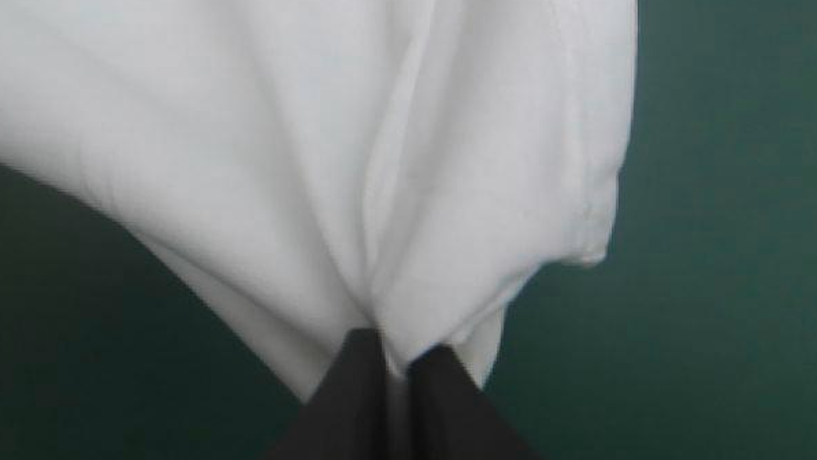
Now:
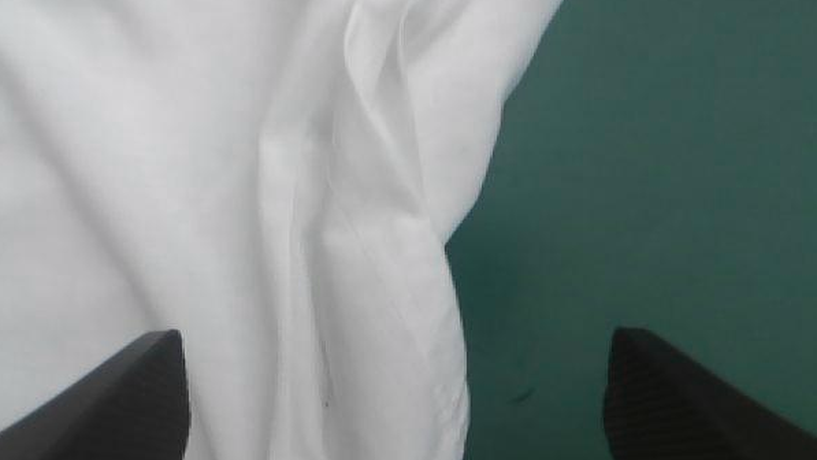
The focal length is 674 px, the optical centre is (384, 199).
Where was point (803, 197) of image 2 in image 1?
out of view
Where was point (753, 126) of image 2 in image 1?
out of view
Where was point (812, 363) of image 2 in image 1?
out of view
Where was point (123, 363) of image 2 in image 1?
on the gripper
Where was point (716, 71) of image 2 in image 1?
out of view
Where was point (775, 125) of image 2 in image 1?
out of view
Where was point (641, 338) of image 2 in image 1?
on the gripper
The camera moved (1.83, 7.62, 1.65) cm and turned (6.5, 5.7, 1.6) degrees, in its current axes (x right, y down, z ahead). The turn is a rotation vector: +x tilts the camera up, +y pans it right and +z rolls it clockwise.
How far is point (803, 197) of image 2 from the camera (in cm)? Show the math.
Match in image 1: out of view, so can't triangulate
Depth ~ 23.4 cm
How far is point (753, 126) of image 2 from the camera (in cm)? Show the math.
Match in image 1: out of view, so can't triangulate
Depth ~ 23.3 cm
